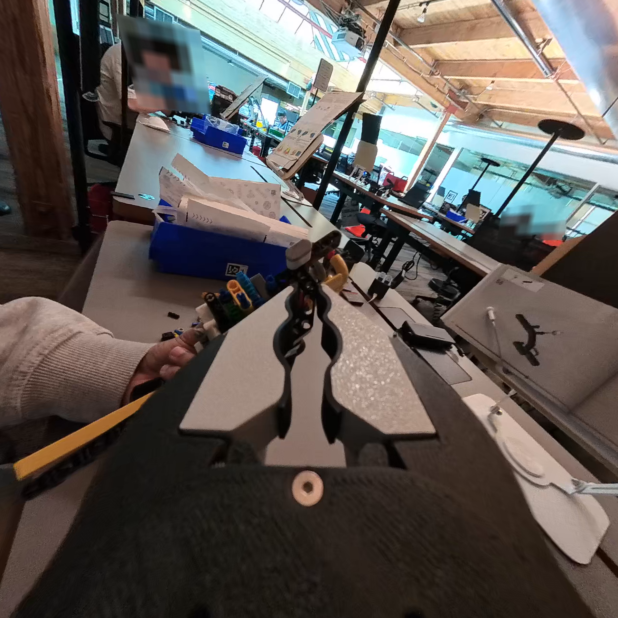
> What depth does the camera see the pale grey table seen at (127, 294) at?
approximately 15.9 inches
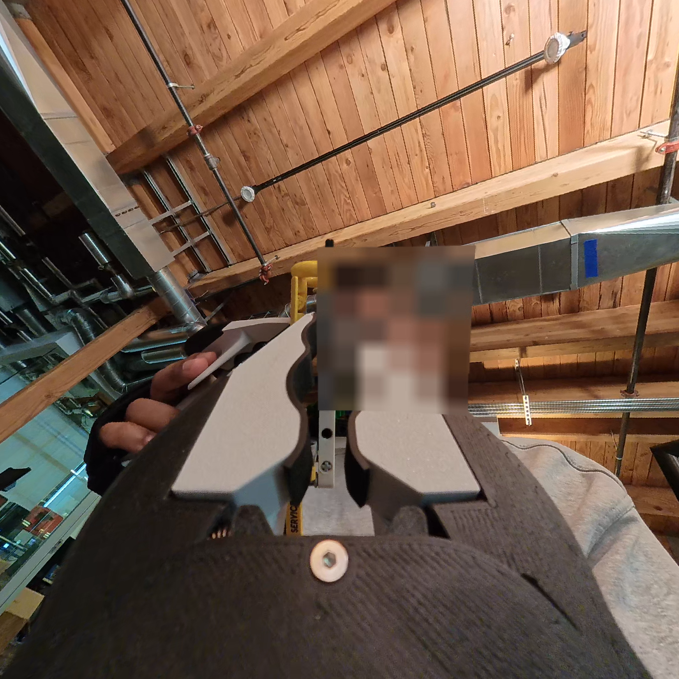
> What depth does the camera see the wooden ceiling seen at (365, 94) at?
approximately 86.1 inches
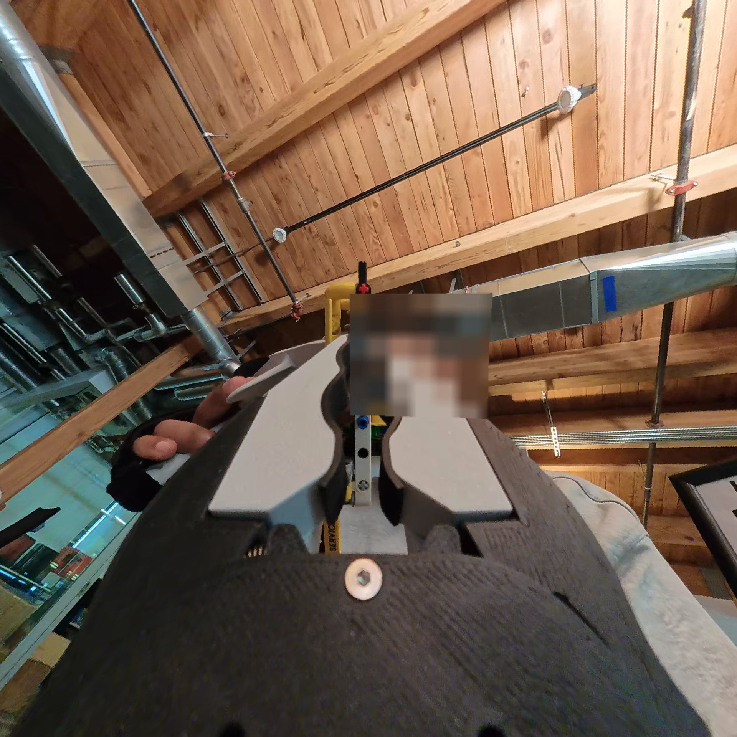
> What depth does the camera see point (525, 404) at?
approximately 126.7 inches
